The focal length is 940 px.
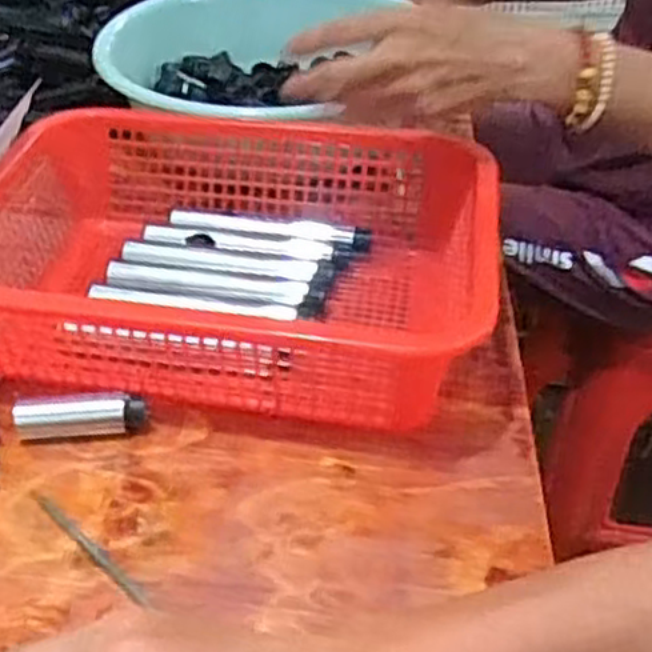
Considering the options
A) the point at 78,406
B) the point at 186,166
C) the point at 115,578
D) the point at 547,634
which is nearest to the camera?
the point at 547,634

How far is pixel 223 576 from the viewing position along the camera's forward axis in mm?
479

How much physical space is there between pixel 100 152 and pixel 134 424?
252mm

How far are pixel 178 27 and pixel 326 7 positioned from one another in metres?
0.15

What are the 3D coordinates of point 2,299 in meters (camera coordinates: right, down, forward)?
(-0.179, -0.014, 0.503)

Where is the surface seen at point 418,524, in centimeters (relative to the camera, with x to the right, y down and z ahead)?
(4.7, 10.3, 50.8)

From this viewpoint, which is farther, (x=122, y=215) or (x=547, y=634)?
(x=122, y=215)

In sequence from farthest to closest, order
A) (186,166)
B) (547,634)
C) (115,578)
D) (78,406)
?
(186,166), (78,406), (115,578), (547,634)

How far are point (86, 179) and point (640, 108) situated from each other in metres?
0.39

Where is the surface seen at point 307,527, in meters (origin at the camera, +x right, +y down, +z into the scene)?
(-0.011, 0.105, 0.503)

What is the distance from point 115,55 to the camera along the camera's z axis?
843mm

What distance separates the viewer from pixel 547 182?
0.98 metres

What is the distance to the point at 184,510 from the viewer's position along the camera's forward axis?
0.51 m

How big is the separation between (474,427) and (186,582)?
193 mm

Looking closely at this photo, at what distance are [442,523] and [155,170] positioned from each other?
349 mm

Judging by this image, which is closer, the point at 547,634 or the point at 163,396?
the point at 547,634

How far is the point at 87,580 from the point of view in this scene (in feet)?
1.54

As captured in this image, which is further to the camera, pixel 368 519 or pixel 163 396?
pixel 163 396

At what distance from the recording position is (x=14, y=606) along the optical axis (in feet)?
1.50

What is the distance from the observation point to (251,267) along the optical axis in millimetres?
639

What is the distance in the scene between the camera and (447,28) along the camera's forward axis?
0.57 meters

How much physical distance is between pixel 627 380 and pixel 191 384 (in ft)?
2.15

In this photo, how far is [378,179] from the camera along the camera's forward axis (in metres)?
0.68
